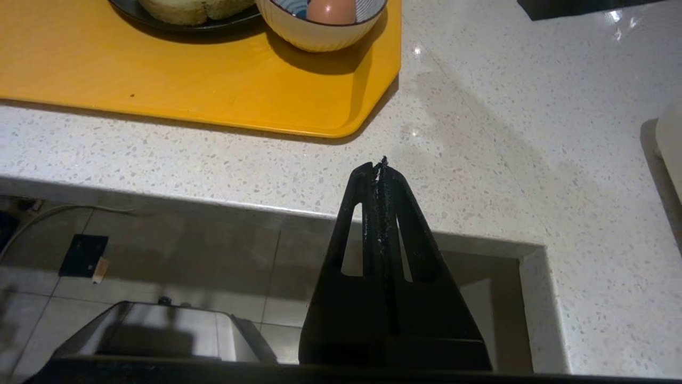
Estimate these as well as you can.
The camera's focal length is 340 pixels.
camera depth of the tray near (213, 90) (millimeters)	292
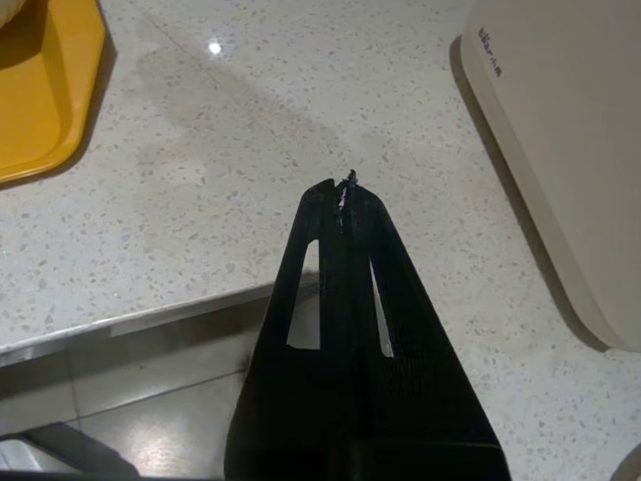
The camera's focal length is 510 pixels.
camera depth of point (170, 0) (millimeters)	338
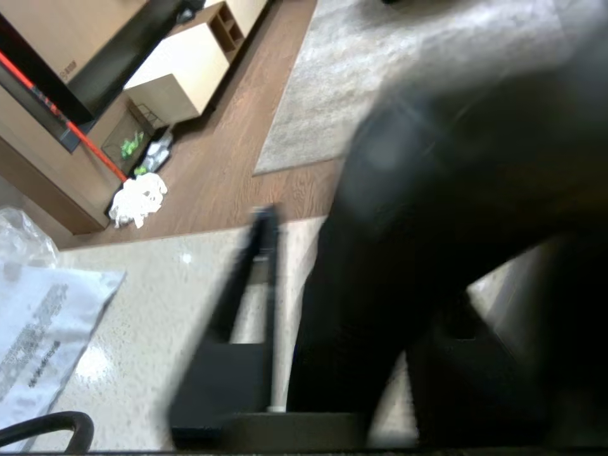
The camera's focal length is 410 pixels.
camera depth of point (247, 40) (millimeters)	3434
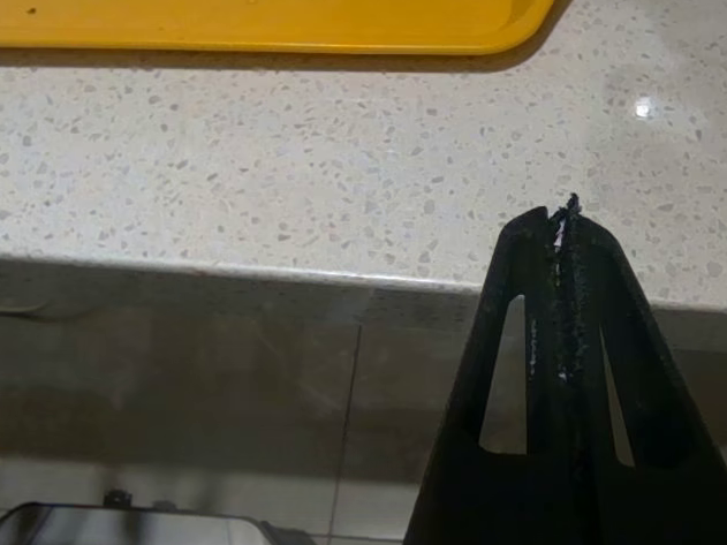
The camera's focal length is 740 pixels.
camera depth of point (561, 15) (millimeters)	290
